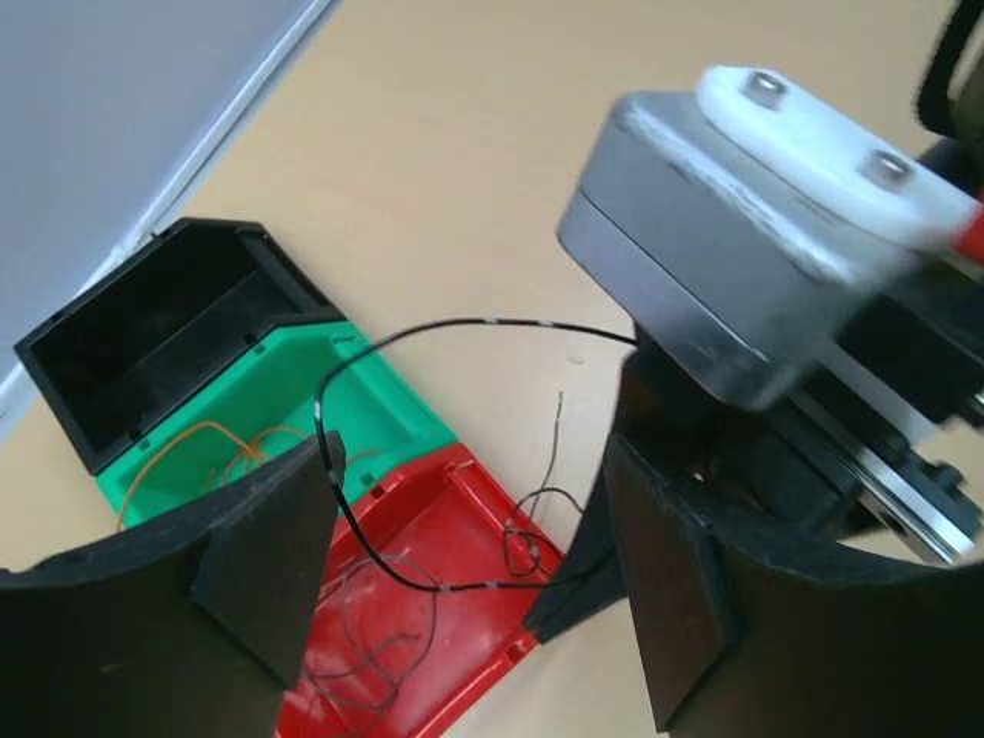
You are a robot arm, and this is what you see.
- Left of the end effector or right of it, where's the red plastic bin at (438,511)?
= left
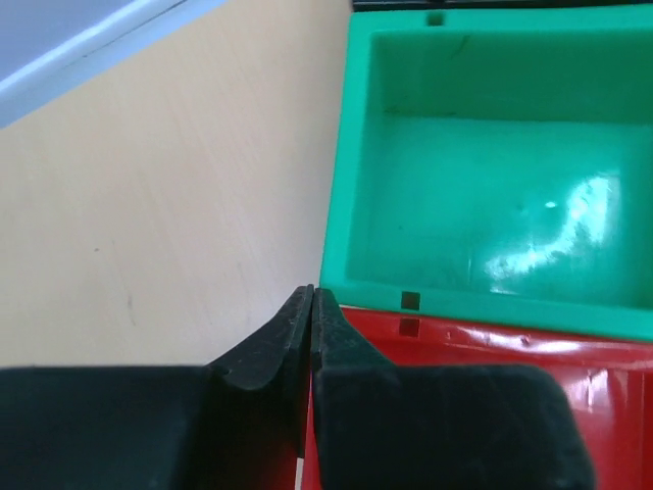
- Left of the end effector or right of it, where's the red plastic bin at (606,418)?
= right
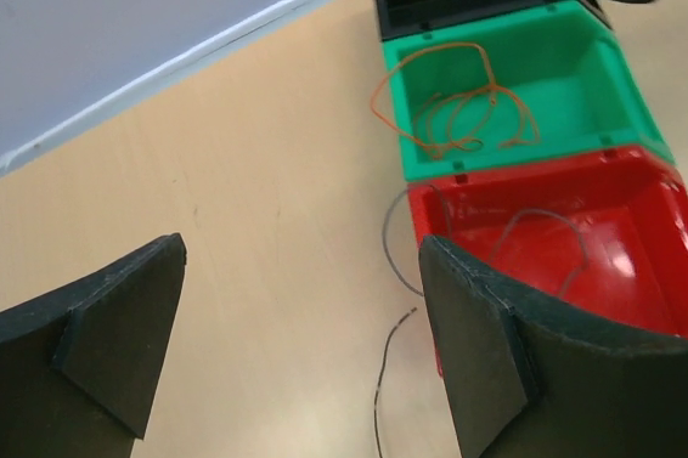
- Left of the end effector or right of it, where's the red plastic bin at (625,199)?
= right
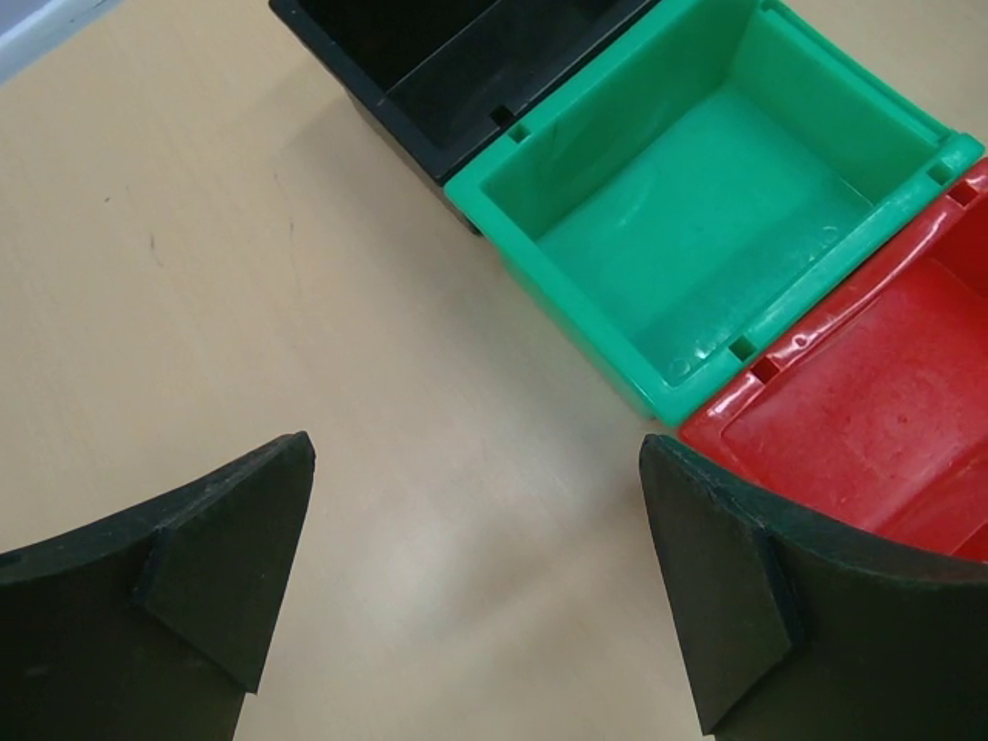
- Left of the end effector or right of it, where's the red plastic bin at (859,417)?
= right
